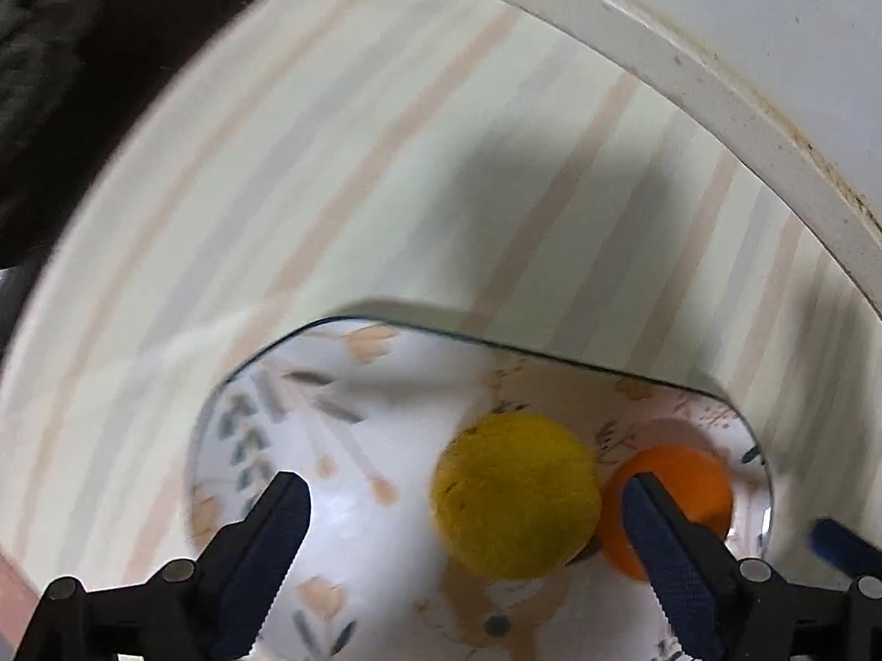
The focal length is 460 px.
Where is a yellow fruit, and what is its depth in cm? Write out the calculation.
Location: (516, 497)
Edge pixels: (433, 511), (596, 480)
Size in pixels = sqrt((596 - 433)^2 + (511 - 480)^2) = 166 px
Actual size: about 5.5 cm
Depth = focal length * actual size / size in pixels = 460 * 5.5 / 166 = 15.2 cm
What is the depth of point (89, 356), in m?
0.18
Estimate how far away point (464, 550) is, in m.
0.14
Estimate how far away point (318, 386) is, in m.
0.18
